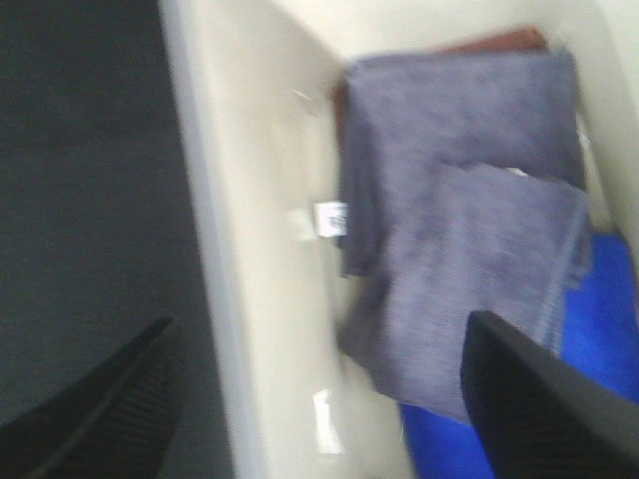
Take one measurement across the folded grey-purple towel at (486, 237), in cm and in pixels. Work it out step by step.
Real size ~ 17.2 cm
Opposite edges: (344, 237), (589, 237)
Apparent size = 589 - 344 = 245 px
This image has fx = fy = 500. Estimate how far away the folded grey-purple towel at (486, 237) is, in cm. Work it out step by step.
Depth = focal length * real size / apparent size = 500 * 17.2 / 245 = 35.1 cm
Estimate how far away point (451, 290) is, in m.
0.350
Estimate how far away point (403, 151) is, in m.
0.388
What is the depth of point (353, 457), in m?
0.370
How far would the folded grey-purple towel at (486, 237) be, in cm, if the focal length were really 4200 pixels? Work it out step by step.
Depth = focal length * real size / apparent size = 4200 * 17.2 / 245 = 294.9 cm
